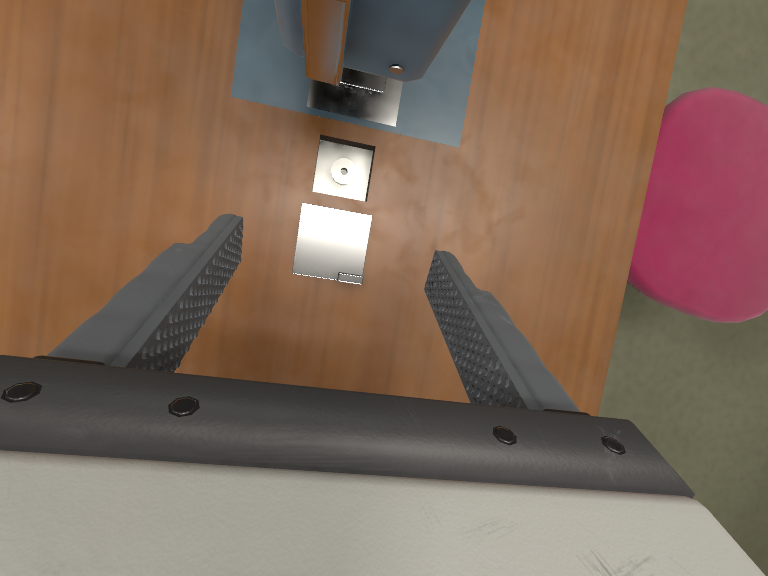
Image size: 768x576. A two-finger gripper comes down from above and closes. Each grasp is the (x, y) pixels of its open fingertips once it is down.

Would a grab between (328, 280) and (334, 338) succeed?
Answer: No

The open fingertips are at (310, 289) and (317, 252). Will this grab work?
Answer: No

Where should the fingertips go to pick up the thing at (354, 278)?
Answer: [[346, 295], [353, 259]]

